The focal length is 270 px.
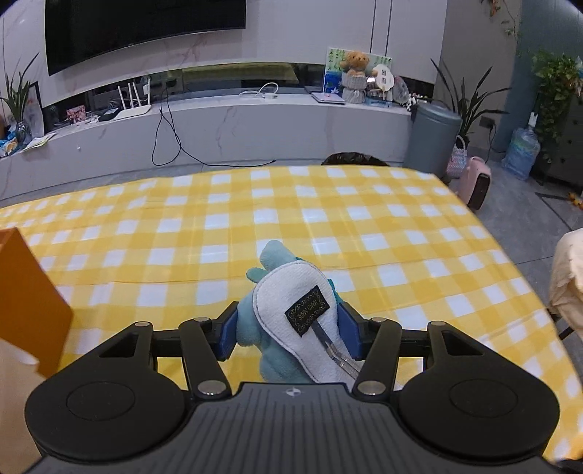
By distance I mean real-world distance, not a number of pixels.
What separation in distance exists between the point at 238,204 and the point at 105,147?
1.235m

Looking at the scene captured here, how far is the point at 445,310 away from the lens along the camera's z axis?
234 mm

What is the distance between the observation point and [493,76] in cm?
125.0

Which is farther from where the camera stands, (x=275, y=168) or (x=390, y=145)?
(x=390, y=145)

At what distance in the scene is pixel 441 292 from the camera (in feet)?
0.827

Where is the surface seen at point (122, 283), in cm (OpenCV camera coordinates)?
(-17.3, 4.1, 23.9)

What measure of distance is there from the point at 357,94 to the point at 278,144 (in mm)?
497

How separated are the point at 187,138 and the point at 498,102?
2.133 meters

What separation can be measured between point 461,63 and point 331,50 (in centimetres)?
89.2

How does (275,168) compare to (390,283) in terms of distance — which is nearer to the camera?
(390,283)

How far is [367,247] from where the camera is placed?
0.300m

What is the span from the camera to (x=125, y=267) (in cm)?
25.5

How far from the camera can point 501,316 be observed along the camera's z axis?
223 mm

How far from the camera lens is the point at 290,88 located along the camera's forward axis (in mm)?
1327

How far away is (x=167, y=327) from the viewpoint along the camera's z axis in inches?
8.31

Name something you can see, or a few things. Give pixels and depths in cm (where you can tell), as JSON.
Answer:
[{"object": "yellow checked tablecloth", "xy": [292, 219], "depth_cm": 32.9}, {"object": "pink heater", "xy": [477, 186], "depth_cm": 101.1}, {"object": "teal plush toy", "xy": [277, 321], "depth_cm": 12.3}, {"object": "orange box", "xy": [29, 303]}, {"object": "grey bin", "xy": [432, 139], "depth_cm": 113.2}]

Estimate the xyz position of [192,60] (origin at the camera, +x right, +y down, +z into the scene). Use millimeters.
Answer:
(-514, -951, 1112)

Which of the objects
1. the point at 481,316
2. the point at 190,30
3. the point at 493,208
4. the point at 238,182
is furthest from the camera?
the point at 493,208
